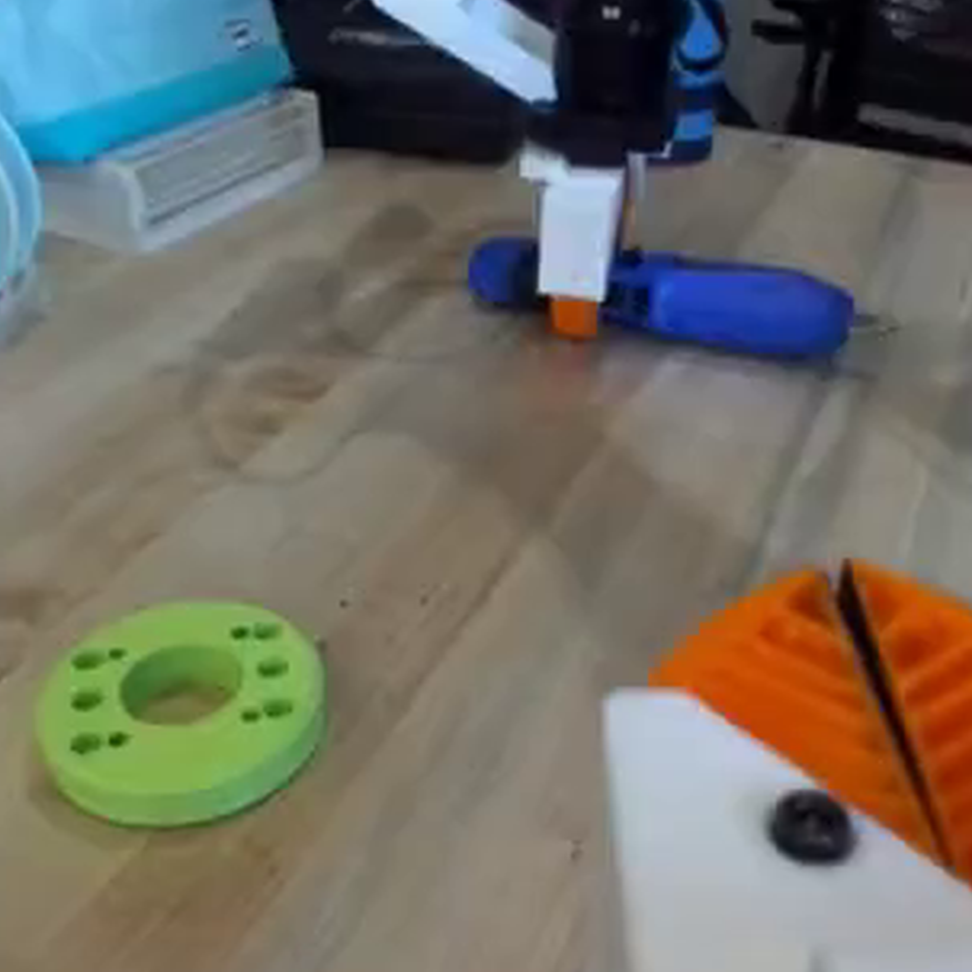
<question>How much is the width of the lime-green disc?</question>
<answer>3.5 inches</answer>
<question>Give me the range from the camera to the lime-green disc.</question>
<answer>15.5 inches</answer>
